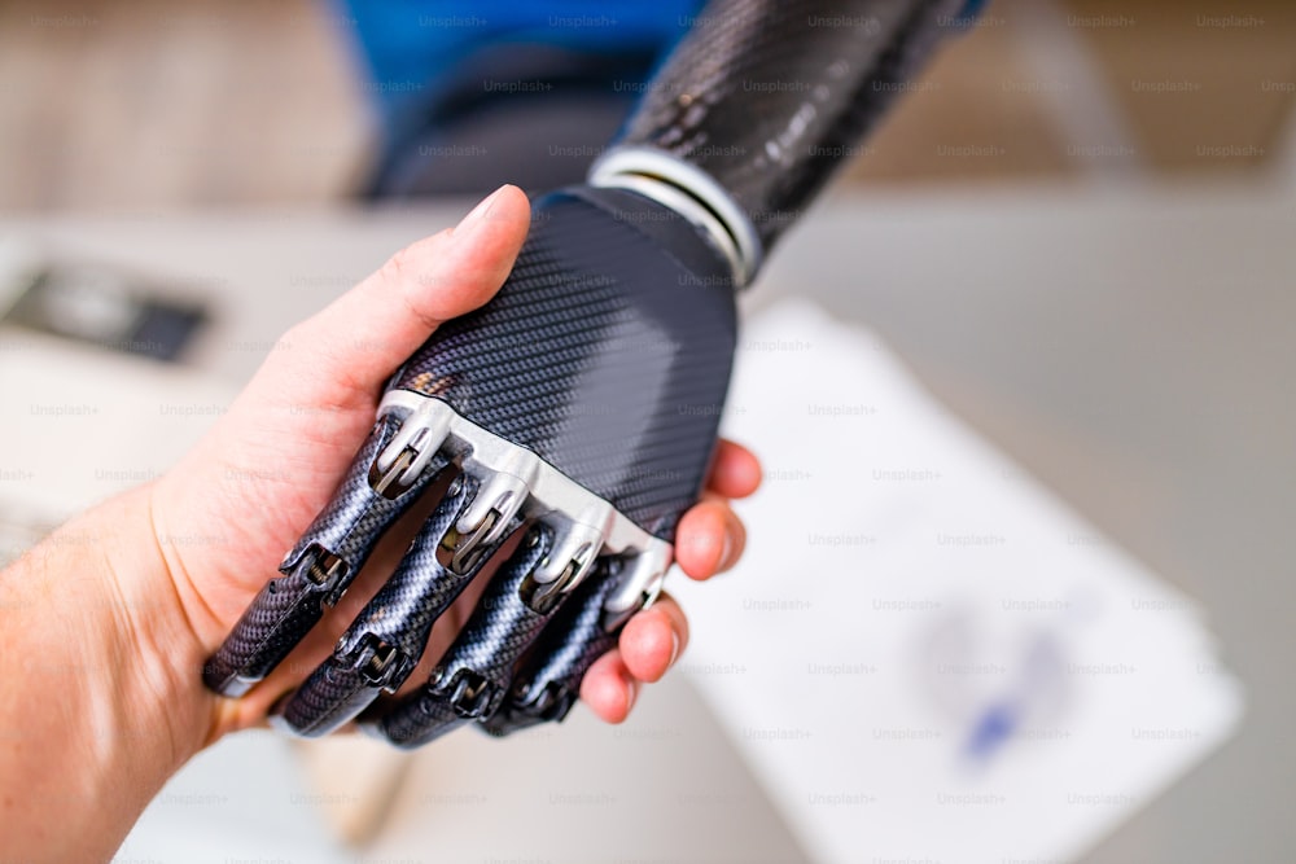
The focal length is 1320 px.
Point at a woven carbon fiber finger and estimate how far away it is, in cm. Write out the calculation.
Location: (314, 570)
Opposite edges: (220, 692), (399, 420)
Span in pixels = √((399 − 220)² + (692 − 420)²) = 326 px
True span ≈ 7.7 cm
Depth = focal length × true span ÷ span in pixels = 1320 × 7.7 ÷ 326 = 31.2 cm
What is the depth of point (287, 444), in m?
0.35
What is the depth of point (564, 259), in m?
0.34
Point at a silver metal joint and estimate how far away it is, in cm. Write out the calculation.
Location: (524, 499)
Opposite edges: (379, 406), (659, 584)
Span in pixels = √((659 − 379)² + (584 − 406)²) = 332 px
True span ≈ 8.0 cm
Depth = focal length × true span ÷ span in pixels = 1320 × 8.0 ÷ 332 = 31.8 cm
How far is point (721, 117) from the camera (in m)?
0.38
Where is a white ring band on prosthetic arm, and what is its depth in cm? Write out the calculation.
Location: (684, 200)
Opposite edges: (611, 149), (762, 253)
Span in pixels = √((762 − 611)² + (253 − 149)²) = 183 px
True span ≈ 5.2 cm
Depth = focal length × true span ÷ span in pixels = 1320 × 5.2 ÷ 183 = 37.5 cm
